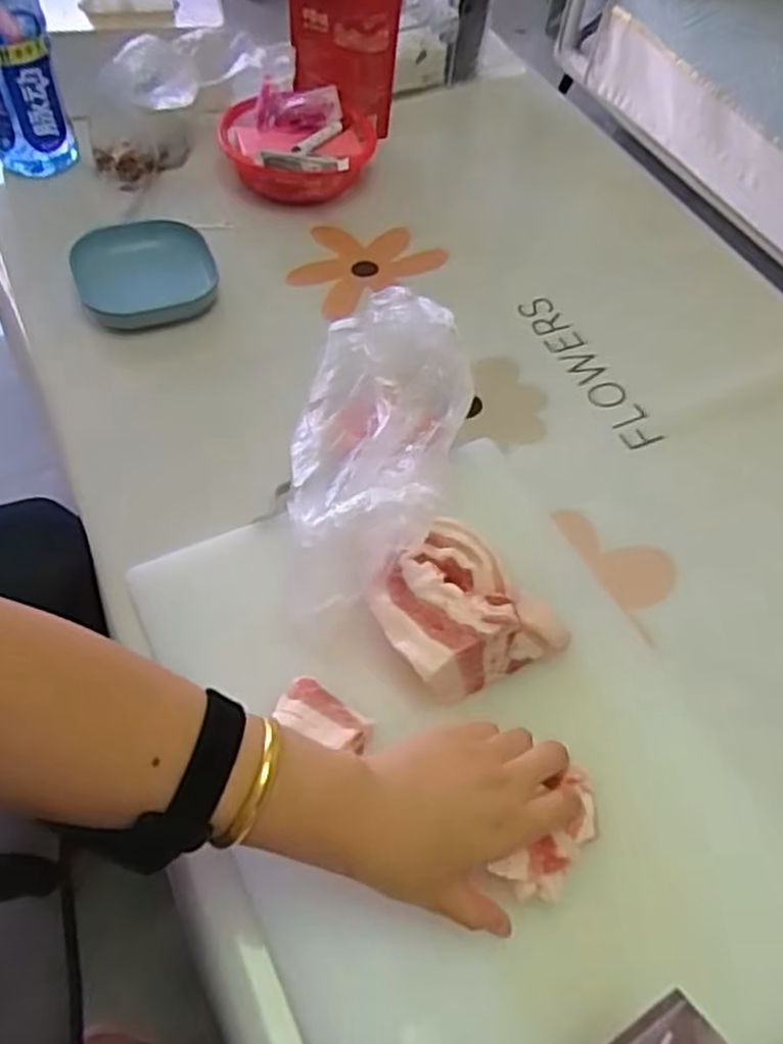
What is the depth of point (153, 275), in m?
0.777
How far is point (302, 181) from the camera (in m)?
0.871
